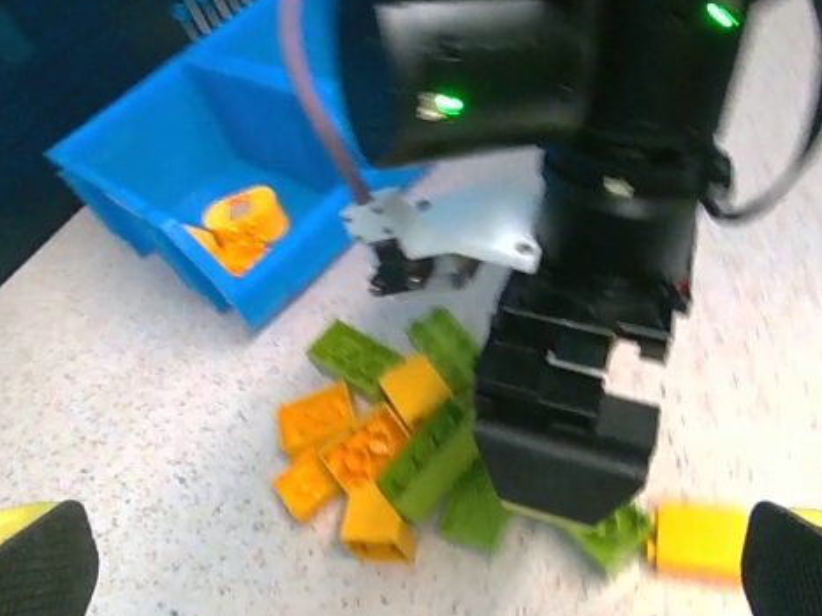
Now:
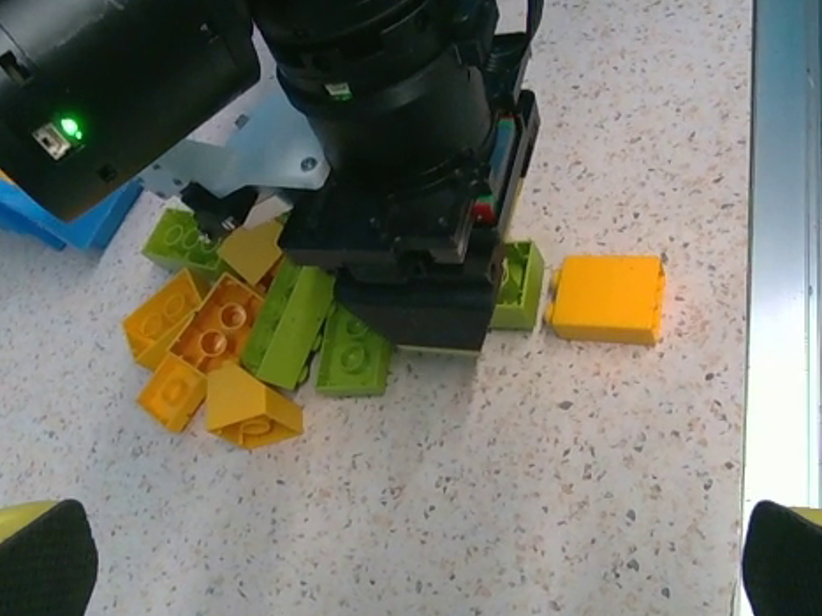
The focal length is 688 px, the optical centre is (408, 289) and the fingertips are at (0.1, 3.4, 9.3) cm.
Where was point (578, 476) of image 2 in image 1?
out of view
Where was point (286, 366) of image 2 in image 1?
[418, 505]
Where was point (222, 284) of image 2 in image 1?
[379, 412]
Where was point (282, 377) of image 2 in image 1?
[412, 512]
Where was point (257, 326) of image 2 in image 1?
[400, 459]
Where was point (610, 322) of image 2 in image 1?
[709, 563]
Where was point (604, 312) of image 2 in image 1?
[709, 558]
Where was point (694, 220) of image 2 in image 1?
[802, 497]
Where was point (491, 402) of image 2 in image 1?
[589, 597]
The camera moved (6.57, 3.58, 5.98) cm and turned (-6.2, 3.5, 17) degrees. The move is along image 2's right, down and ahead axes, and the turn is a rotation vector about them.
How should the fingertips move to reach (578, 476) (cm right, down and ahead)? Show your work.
In image 1: out of view, so can't triangulate
Depth ~ 25.4 cm
Right of the camera = (x - centre x) * depth / focal length = (578 - 408) * 25.4 / 688 = 6.3 cm
Down from the camera = (y - centre y) * depth / focal length = (476 - 289) * 25.4 / 688 = 6.9 cm
Offset = (right, down, depth) - fingertips = (6.3, 6.9, 25.4) - (0.1, 3.4, 9.3) = (6.2, 3.5, 16.1) cm
If I closed now, would that point be between the fingertips? no
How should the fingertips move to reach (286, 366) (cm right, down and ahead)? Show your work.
In image 1: (418, 505)
Lens distortion: small
Corrected for the turn = (418, 505) rotated by (6.2, -3.5, -17) degrees = (427, 421)
Parallax in x = 427 - 286 = 141 px
Pixels from centre = 427 - 408 = 19 px
Depth = (focal length * move right - pixels from centre * move ahead) / parallax = (688 * 6.57 - 19 * 5.98) / 141 = (4520.16 - 113.62) / 141 = 4406.54 / 141 = 31.3 cm
Right of the camera = (x - centre x) * depth / focal length = (286 - 408) * 31.3 / 688 = -5.6 cm
Down from the camera = (y - centre y) * depth / focal length = (366 - 289) * 31.3 / 688 = 3.5 cm
Offset = (right, down, depth) - fingertips = (-5.6, 3.5, 31.3) - (0.1, 3.4, 9.3) = (-5.7, 0.1, 22.0) cm
If I closed now, would that point be between the fingertips? no
